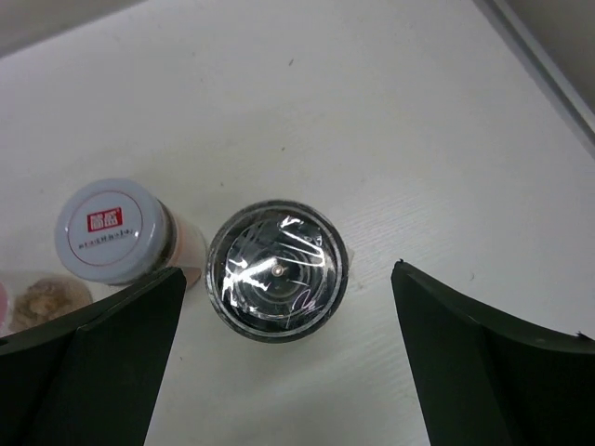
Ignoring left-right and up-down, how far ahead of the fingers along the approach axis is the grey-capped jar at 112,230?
4.9 cm more.
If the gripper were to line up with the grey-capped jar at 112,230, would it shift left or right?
Left, as far as I can tell.
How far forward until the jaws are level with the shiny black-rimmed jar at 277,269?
Something like 0.5 cm.
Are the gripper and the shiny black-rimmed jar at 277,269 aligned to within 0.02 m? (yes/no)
Yes.
